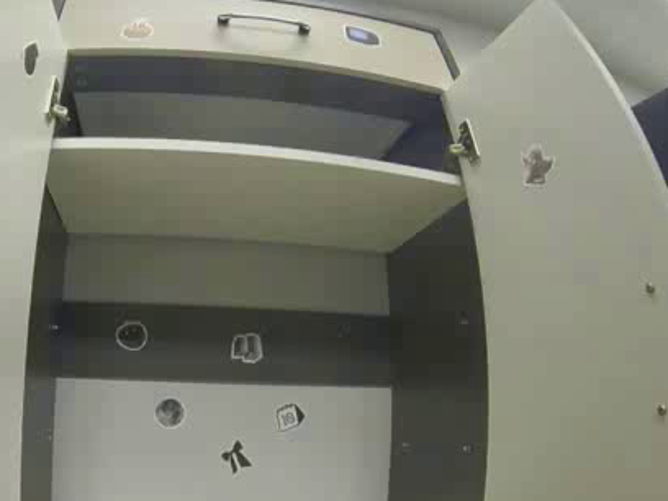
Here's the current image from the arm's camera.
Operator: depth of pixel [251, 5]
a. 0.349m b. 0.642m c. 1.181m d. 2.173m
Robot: b
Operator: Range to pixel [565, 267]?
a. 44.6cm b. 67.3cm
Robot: a
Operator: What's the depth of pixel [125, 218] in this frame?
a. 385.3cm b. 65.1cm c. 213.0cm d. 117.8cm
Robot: b
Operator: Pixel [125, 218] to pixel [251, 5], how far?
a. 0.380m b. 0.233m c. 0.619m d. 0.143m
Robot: a
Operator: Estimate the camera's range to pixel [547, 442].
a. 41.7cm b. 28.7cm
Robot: a
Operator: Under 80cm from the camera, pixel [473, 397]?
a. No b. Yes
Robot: b
